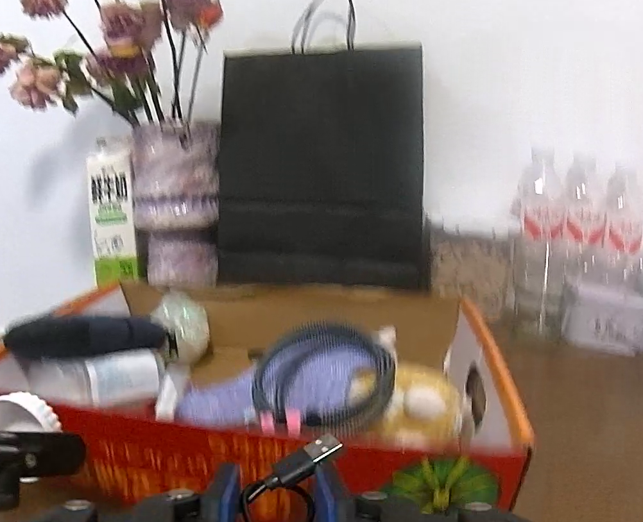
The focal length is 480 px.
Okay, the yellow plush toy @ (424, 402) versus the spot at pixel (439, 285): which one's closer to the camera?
The yellow plush toy @ (424, 402) is closer.
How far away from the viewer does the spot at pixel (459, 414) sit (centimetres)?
The depth is 27.4 centimetres.
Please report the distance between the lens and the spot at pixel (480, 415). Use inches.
Its depth is about 10.8 inches.
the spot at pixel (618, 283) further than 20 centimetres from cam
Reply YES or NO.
YES
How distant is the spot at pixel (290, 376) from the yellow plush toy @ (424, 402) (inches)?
approx 3.4 inches
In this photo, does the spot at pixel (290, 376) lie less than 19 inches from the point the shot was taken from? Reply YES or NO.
YES
